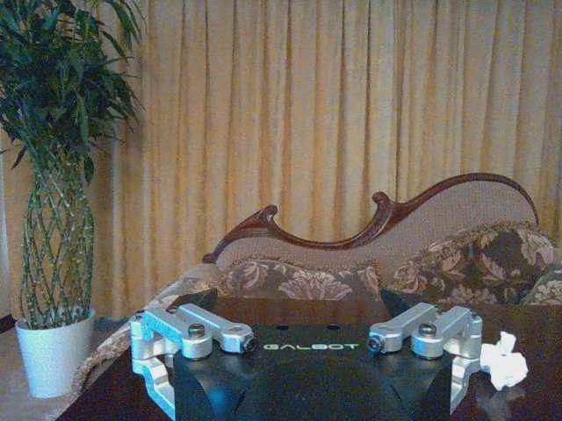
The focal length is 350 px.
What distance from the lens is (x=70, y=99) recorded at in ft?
5.08

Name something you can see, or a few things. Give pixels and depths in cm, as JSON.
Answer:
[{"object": "scrap", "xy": [502, 360], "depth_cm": 35.1}]

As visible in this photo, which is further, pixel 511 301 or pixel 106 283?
pixel 106 283

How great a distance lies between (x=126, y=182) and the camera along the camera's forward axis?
227.4 centimetres

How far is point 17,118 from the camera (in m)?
1.52

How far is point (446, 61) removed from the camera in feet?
7.28

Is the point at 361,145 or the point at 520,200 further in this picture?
the point at 361,145

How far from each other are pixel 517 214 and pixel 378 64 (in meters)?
1.20

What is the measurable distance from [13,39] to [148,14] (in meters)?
1.00

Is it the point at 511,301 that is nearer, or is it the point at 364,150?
the point at 511,301

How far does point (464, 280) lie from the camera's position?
1461 millimetres

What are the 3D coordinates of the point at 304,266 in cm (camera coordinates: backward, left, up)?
(-159.3, -10.1, -24.0)

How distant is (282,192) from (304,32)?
103.4 centimetres

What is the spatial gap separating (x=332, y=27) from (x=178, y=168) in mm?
1346

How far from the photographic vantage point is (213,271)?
1.64 meters

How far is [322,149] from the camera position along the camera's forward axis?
2.25 metres

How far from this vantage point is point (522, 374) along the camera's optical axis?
35.2 cm

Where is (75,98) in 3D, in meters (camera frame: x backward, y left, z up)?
(-1.553, 0.936, 0.524)
